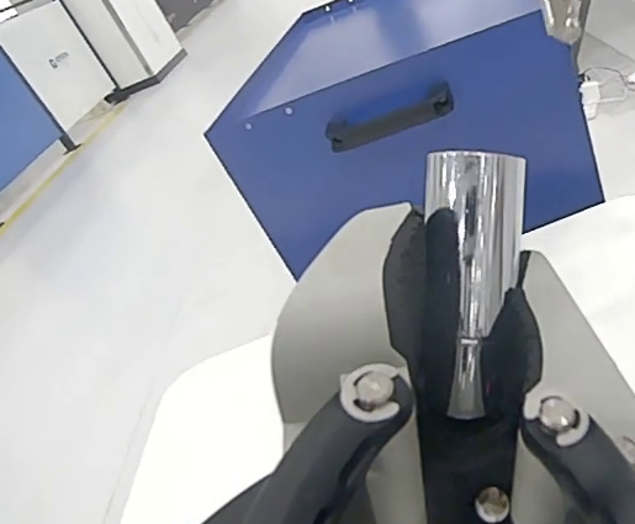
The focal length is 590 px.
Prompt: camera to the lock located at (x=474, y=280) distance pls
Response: 4.3 inches

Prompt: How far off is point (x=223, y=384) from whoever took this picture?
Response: 27.0 inches

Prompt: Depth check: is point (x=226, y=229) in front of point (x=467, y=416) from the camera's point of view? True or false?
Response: false

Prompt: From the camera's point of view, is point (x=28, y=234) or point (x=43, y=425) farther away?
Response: point (x=28, y=234)

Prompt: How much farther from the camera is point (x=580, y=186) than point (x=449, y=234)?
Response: 21.2 inches

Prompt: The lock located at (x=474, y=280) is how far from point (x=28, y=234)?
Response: 166.5 inches

